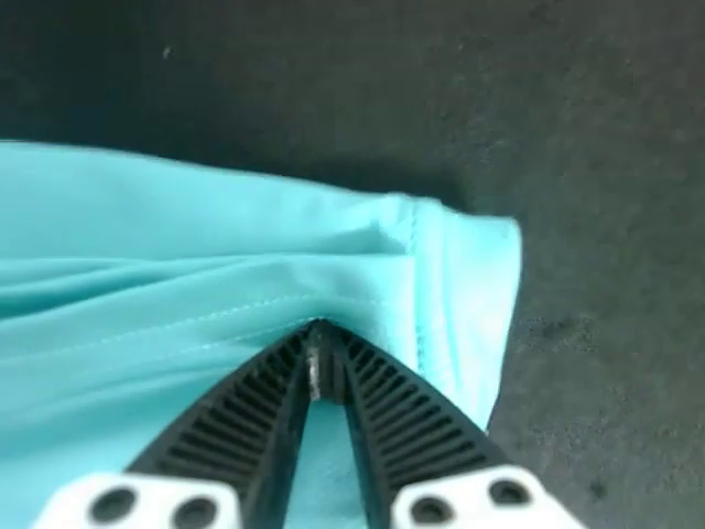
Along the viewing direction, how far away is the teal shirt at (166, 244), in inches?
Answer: 5.2 in.
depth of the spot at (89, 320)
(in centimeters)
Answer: Roughly 12.7 cm from the viewpoint.
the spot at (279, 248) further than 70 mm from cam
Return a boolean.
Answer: True
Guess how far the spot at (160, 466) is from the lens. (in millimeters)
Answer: The spot at (160, 466) sits about 82 mm away.
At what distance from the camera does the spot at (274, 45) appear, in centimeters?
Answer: I'd say 14.0 cm.
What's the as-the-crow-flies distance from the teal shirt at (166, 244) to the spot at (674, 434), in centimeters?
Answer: That's roughly 16.6 cm.
